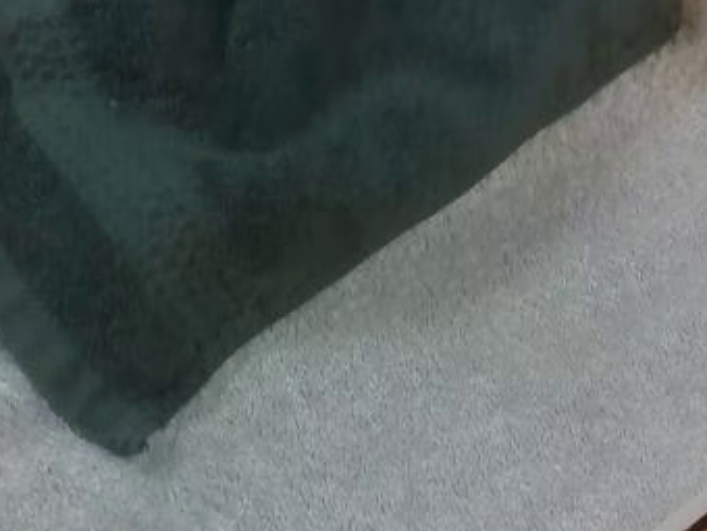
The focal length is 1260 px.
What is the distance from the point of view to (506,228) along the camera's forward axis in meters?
0.438

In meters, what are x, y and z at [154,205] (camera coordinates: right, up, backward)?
(-0.063, 0.019, -0.400)

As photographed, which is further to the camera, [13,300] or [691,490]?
[691,490]

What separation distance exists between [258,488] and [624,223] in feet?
0.536

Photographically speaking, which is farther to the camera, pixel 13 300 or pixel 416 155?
pixel 416 155

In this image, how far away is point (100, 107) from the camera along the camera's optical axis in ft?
1.320

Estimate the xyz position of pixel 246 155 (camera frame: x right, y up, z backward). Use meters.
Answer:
(-0.035, 0.036, -0.412)

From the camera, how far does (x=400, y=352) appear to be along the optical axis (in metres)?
0.415

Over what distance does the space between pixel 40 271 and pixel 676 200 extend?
0.226m

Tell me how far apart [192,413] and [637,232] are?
6.82 inches

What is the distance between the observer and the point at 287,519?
1.278ft

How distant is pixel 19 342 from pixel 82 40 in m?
0.099

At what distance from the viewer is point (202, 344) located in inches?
15.57

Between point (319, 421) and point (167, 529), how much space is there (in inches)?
2.33

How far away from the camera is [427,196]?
43.1cm

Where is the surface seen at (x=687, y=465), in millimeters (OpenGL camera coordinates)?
(115, -69, -440)

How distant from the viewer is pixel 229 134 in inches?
16.24

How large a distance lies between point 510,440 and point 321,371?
0.069 meters

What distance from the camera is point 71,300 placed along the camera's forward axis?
38.5 cm

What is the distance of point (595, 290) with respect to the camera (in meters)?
0.444
